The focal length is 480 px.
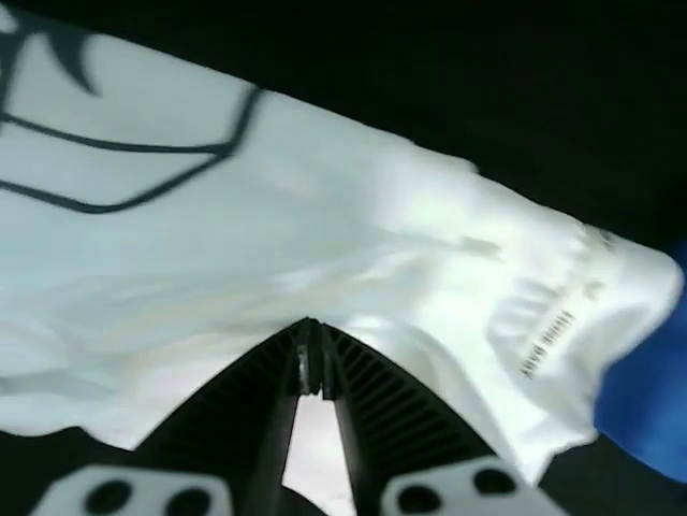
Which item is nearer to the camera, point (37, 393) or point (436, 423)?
point (436, 423)

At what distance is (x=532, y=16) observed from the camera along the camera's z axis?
0.127m

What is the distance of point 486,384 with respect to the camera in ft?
0.476

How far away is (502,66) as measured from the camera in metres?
0.131

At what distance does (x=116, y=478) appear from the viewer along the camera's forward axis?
7.5 centimetres

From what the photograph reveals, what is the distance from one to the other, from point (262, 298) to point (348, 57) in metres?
0.070

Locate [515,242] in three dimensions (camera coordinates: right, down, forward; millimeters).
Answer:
(45, -5, 139)

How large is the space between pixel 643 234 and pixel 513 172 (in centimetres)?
4.5

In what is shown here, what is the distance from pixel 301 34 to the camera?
128 mm

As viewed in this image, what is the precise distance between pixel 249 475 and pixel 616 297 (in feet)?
0.367

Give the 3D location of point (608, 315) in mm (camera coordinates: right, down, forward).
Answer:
(73, 17, 141)

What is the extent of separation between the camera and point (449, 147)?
13.7cm

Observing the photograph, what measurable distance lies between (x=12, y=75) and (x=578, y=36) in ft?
0.522

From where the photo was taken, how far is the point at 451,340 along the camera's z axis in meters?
0.144

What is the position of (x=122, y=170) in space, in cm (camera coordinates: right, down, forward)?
(-7.3, -2.7, 15.1)

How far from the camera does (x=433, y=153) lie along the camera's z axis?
13.7 cm

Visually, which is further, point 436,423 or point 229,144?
point 229,144

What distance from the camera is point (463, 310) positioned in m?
0.143

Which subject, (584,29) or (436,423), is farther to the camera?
(584,29)

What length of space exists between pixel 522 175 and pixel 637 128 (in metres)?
0.034
